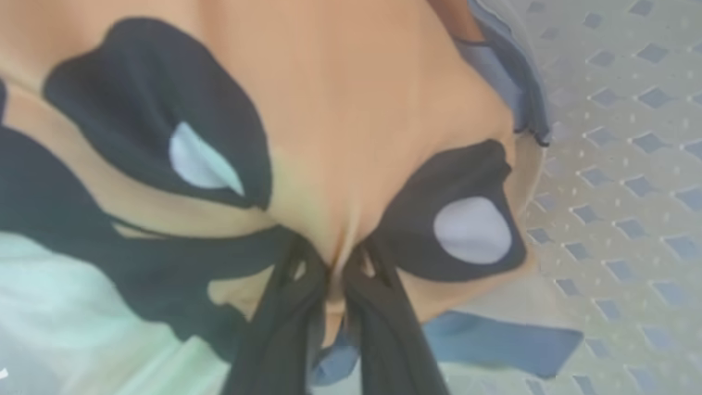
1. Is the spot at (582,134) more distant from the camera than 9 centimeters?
Yes
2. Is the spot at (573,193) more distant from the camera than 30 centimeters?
No
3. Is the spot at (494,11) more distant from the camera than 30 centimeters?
No
